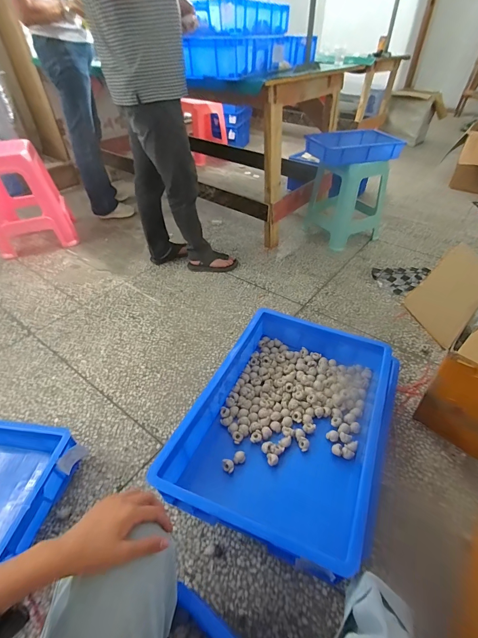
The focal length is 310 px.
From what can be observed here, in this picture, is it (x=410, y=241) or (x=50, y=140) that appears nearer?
(x=410, y=241)

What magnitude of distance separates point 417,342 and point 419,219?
1043mm

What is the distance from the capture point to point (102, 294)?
1.41 meters

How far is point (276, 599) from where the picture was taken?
62.2 centimetres

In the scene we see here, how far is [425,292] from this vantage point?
79.8 centimetres

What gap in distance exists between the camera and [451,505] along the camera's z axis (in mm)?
711

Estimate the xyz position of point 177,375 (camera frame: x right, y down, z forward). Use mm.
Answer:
(-215, 201, 1083)

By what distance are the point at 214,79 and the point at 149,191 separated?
502mm

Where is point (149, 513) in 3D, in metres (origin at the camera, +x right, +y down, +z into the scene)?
(-0.116, 0.253, 0.394)

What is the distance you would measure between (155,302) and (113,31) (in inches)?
34.80

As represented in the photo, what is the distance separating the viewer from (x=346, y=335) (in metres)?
0.92

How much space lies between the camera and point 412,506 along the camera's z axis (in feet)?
2.40

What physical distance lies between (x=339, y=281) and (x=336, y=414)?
2.546ft

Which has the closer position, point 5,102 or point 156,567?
point 156,567

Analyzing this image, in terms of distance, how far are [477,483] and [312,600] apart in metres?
0.50

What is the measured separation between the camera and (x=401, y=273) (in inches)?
54.35

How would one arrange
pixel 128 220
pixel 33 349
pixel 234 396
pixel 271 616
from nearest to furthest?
pixel 271 616 < pixel 234 396 < pixel 33 349 < pixel 128 220

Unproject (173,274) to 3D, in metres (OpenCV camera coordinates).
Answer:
(-0.309, -0.211, 1.486)

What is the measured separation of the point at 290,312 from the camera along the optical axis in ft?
4.20

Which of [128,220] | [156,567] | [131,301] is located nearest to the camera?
[156,567]

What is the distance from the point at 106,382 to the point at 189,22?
128.9 cm

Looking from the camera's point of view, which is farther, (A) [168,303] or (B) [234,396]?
(A) [168,303]

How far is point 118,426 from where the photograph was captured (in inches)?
37.53
